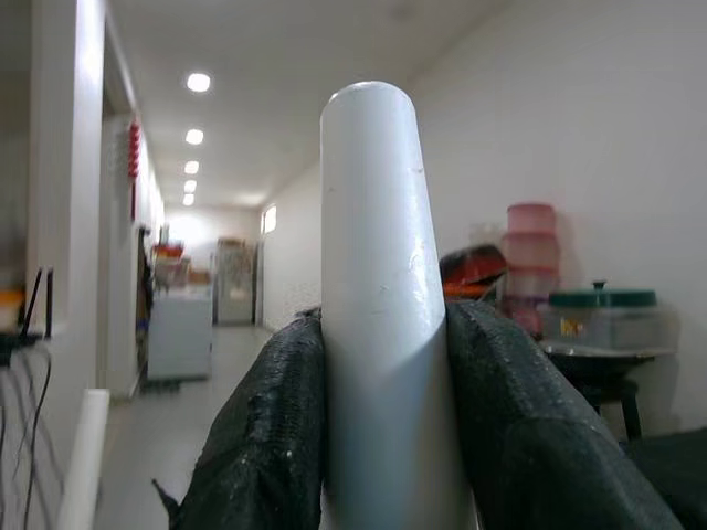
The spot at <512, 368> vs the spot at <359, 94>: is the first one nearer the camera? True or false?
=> true
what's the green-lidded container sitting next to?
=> a stack of pink containers
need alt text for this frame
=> Black gripper fingers around a white cylinder in a long, bright room.
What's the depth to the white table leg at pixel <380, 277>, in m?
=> 0.088 metres.
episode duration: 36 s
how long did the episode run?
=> The episode ran for 36 s.
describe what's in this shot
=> A white cylindrical post stands upright between two black gripper fingers, with a long white-walled room, ceiling lights and some household items behind it.
